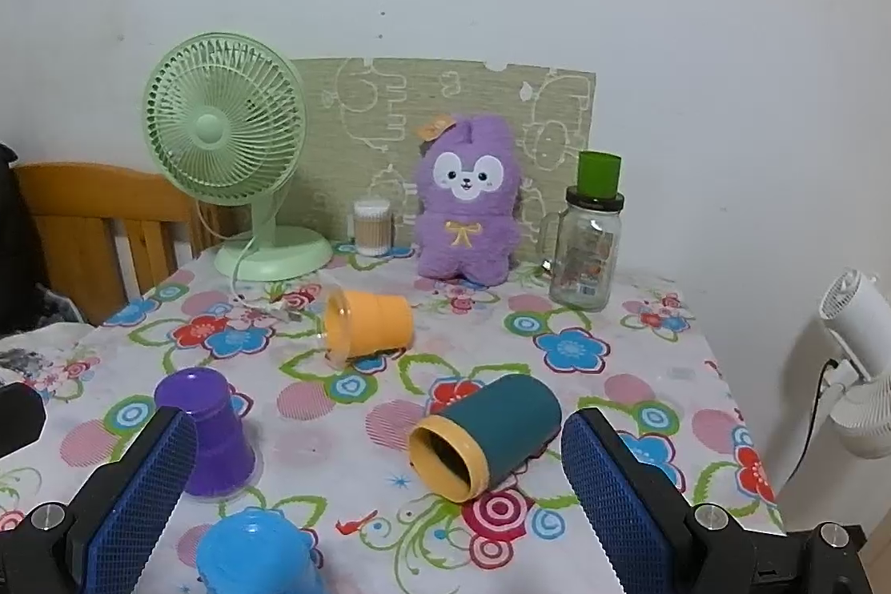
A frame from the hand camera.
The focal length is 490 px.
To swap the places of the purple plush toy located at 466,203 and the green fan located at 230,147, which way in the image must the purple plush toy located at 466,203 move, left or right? left
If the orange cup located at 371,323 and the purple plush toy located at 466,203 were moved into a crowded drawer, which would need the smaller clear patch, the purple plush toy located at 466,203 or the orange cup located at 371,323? the orange cup
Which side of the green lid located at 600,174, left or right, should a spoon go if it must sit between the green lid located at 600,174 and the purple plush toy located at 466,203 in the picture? left
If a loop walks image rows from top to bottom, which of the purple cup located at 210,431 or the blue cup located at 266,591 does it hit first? the purple cup
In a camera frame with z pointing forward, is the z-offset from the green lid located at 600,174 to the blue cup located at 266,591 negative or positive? negative
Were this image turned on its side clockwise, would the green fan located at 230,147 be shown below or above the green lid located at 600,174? above
